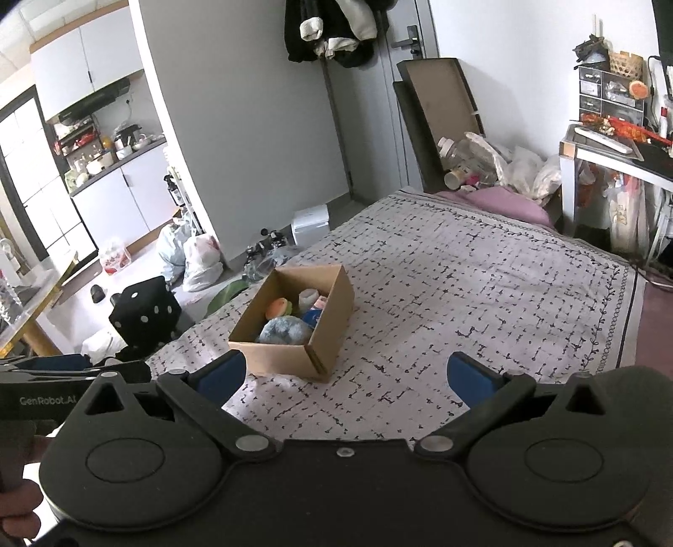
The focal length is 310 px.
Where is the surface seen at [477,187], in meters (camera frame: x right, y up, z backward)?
(0.427, 0.293, -0.929)

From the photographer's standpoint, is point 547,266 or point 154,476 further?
point 547,266

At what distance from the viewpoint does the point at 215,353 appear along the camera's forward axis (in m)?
0.578

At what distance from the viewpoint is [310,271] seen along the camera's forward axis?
60.0cm

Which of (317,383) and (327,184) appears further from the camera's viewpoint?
(327,184)

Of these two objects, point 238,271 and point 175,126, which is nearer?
point 175,126

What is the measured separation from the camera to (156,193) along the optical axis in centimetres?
221.0

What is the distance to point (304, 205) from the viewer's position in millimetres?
1821

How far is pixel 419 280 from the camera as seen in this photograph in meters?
0.628

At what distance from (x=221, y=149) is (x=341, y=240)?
38.72 inches

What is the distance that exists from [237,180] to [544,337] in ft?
4.917

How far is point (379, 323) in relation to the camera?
1.835 feet

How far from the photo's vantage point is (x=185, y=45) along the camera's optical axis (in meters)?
1.008

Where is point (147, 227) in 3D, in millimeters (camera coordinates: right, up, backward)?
(-1681, 431, -2261)

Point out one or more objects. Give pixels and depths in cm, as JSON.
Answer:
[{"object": "bed cover", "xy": [484, 286], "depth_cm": 56.0}, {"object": "burger plush", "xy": [279, 308], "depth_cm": 56.1}]

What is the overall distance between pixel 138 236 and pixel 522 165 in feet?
8.860

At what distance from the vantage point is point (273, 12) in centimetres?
116.4

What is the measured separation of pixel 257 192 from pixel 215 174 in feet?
0.858
